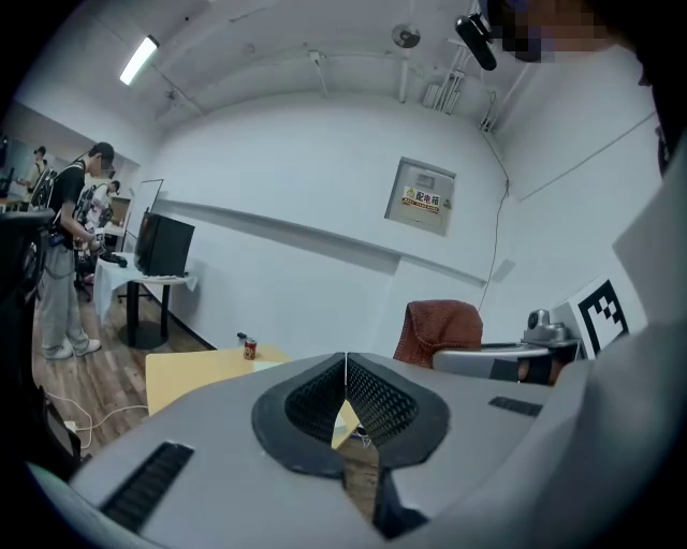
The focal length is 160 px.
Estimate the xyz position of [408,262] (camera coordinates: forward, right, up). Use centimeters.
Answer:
(111.1, 45.8, 8.0)

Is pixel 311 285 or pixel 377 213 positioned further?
pixel 311 285

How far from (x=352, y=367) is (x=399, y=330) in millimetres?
1121

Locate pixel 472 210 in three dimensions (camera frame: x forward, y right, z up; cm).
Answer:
(101.1, 99.0, 48.5)

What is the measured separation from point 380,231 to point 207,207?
1891 millimetres

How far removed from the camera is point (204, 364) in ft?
1.514

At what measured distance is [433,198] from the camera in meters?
1.084

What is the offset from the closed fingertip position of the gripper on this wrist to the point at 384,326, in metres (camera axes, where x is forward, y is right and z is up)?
(0.999, 0.281, -0.329)

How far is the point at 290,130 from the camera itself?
1.271m

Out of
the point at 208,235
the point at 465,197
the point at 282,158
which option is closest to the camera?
the point at 465,197

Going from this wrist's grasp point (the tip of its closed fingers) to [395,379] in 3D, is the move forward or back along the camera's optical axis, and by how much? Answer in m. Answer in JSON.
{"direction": "back", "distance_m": 0.039}

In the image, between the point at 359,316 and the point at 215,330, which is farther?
the point at 215,330

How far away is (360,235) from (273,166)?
1.051 meters

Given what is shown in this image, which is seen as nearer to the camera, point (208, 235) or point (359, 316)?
point (359, 316)

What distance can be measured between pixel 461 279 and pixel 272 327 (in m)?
1.573

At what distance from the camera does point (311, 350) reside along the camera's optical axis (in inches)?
48.76

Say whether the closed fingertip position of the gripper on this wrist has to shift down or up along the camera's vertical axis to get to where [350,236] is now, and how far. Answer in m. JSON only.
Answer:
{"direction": "up", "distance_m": 0.312}

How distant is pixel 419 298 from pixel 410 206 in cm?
68.1

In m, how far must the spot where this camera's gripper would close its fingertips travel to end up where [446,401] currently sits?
0.070

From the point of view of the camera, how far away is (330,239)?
1306 mm

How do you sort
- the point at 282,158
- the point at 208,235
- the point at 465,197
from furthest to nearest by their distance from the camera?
the point at 208,235 > the point at 282,158 > the point at 465,197

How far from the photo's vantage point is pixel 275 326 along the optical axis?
129.7 cm

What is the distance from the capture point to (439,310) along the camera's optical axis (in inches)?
5.82

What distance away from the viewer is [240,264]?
139.1 cm

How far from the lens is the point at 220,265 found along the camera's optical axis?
142.4 cm

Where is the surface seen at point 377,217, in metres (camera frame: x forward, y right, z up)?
(1.099, 0.232, 0.400)

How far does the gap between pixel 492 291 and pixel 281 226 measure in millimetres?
1829
